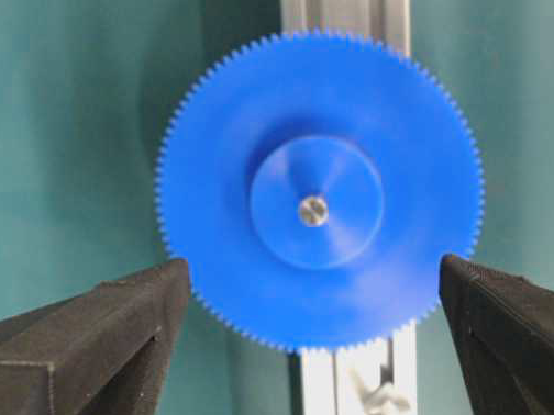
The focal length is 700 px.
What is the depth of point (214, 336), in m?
0.395
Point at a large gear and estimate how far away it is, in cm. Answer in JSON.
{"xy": [320, 178], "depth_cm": 31.4}
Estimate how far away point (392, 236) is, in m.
0.327
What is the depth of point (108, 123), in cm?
37.3
